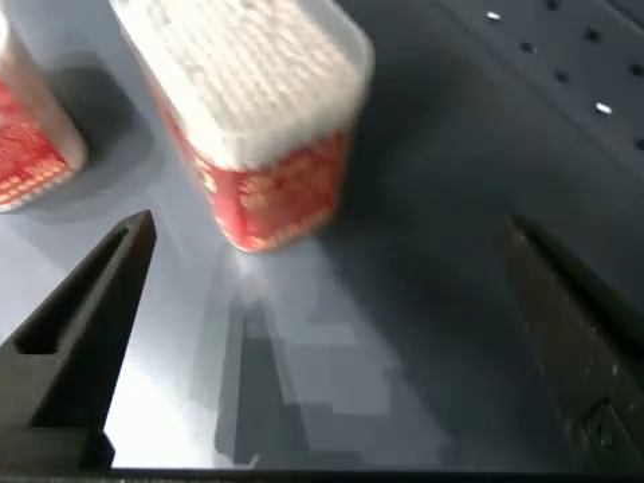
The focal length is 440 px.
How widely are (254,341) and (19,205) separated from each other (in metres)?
0.122

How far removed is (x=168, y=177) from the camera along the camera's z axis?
7.78 inches

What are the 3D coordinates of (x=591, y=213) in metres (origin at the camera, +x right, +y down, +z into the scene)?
(0.125, -0.013, 0.214)

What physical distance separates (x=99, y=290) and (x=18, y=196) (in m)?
0.127

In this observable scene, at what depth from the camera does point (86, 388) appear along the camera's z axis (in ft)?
0.264

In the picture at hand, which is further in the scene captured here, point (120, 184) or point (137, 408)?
point (120, 184)

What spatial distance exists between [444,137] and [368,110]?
0.132ft

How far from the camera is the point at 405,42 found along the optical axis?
249 millimetres

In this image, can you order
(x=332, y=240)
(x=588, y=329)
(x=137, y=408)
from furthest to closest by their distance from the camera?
(x=332, y=240) → (x=137, y=408) → (x=588, y=329)

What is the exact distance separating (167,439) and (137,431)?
0.012 m

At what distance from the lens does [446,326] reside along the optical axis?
182mm

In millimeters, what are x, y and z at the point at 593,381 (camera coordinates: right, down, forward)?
(50, 26, 85)

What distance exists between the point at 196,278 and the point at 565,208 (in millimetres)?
171

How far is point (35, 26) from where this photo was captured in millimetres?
230

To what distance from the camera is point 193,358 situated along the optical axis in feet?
0.546

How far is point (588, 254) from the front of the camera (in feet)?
0.672

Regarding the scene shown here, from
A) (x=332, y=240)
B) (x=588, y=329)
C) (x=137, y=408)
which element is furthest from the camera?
(x=332, y=240)

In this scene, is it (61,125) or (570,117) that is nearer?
(61,125)

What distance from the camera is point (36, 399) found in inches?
2.64

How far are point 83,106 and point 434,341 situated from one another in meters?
0.198

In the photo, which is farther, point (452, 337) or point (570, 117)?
point (570, 117)

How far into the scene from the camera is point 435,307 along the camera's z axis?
0.606 feet

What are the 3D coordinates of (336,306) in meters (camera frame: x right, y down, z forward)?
(0.006, 0.026, 0.180)
